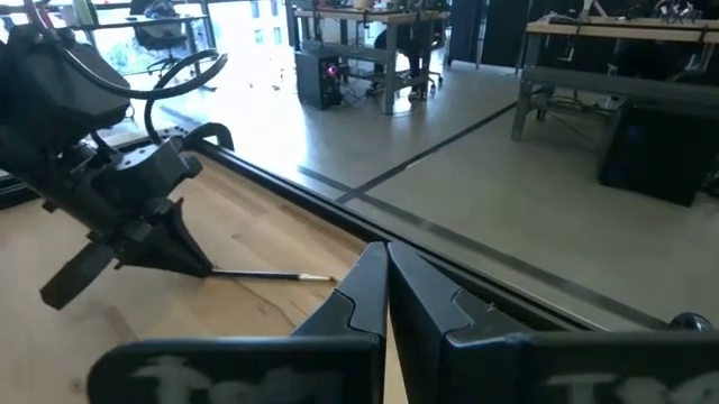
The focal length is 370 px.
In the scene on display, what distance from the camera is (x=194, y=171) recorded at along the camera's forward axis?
33.9cm

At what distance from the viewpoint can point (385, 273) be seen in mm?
83

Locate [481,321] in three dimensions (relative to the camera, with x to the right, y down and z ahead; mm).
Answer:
(21, 21, 62)

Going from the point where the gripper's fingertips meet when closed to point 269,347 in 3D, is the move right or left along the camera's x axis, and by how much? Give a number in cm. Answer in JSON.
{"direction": "left", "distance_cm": 1.9}

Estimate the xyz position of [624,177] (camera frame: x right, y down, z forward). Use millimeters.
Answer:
(1541, -118, 2092)

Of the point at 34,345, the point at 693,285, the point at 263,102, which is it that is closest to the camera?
the point at 34,345

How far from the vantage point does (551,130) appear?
288.6 cm

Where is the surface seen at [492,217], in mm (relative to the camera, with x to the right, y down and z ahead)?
(705, 98, 1903)

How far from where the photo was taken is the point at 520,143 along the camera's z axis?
2694mm

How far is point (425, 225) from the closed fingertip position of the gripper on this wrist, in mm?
1784

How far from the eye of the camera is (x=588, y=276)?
151.8 centimetres

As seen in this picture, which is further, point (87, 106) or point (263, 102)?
point (263, 102)

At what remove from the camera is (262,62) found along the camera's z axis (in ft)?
14.670

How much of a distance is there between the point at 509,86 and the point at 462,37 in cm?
104.8

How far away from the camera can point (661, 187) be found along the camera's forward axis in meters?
1.997

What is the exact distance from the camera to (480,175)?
2293 mm

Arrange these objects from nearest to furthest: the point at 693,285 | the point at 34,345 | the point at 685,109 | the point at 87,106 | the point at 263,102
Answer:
the point at 87,106, the point at 34,345, the point at 693,285, the point at 685,109, the point at 263,102

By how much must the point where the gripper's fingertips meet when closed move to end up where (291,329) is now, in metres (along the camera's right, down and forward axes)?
(-0.066, 0.093, 0.201)

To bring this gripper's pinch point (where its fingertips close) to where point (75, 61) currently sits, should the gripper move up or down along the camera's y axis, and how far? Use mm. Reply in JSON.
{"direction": "up", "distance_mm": 112}

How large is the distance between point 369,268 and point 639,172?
2.521 m

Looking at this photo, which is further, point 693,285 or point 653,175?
point 653,175

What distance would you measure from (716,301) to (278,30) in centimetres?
461.4

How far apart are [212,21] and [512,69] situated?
3557mm

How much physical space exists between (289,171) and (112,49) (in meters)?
2.814

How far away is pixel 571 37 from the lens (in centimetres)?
231.6

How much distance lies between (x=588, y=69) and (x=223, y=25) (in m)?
3.773
